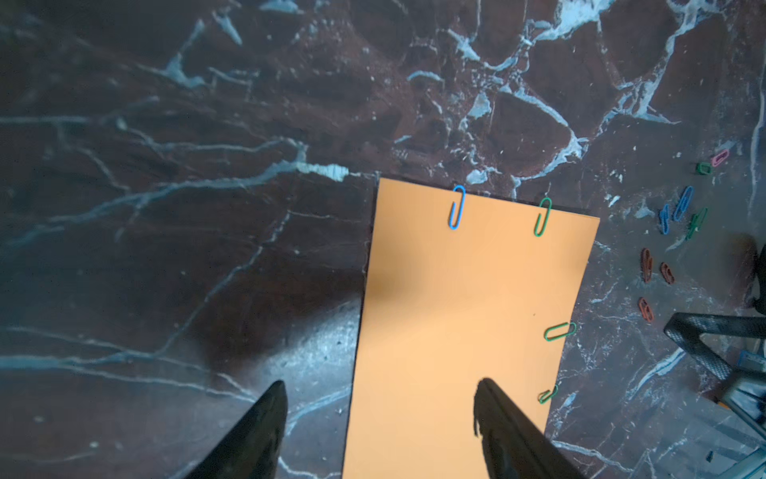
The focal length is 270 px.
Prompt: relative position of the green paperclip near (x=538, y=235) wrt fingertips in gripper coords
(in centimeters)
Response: 9.3 right / 1.8 up / 8.0 forward

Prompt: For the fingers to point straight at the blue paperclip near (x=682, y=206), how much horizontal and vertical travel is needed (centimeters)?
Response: 23.9 right / 1.3 up

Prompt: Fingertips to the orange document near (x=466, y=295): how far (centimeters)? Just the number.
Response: 7.3

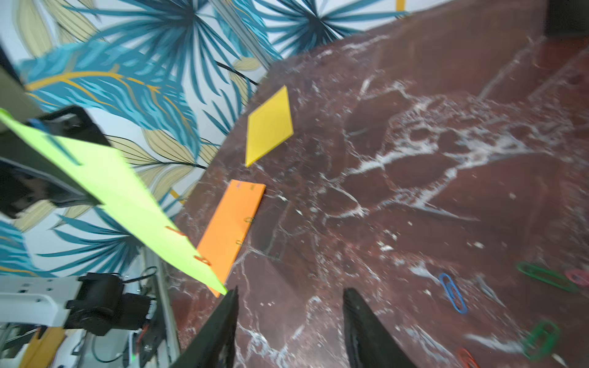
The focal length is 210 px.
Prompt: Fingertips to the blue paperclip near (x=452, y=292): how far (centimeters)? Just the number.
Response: 17.2

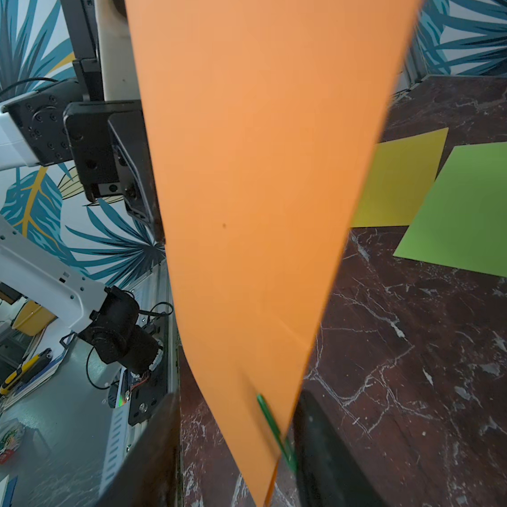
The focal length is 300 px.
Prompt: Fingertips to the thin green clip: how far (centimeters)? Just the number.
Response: 2.1

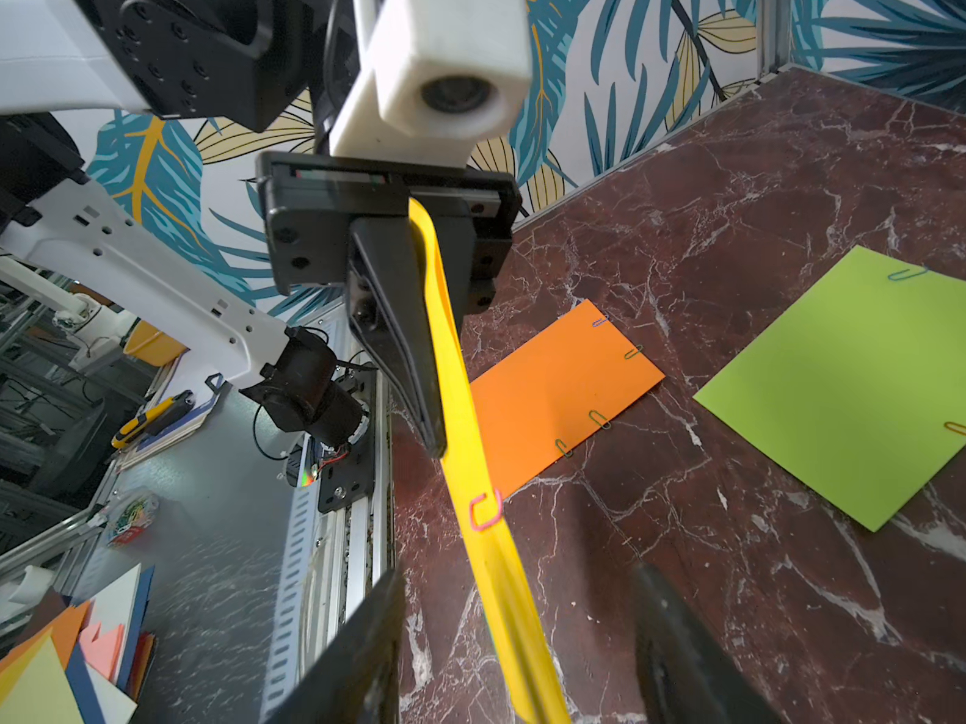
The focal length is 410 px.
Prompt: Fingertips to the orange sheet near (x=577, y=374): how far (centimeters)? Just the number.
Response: 35.4

